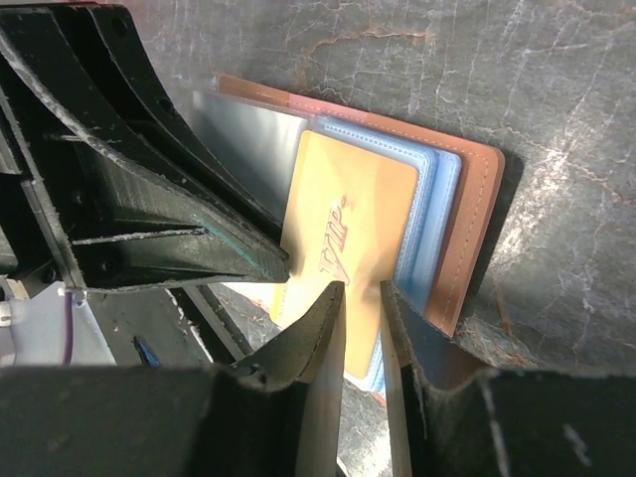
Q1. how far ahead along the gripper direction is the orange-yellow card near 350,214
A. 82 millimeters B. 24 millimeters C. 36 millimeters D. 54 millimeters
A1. B

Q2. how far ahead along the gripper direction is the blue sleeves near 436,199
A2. 15 millimeters.

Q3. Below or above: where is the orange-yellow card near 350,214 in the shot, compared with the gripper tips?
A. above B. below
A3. A

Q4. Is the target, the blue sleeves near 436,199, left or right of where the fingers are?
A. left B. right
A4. B

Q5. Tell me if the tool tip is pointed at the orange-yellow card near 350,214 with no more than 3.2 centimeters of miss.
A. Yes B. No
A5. A

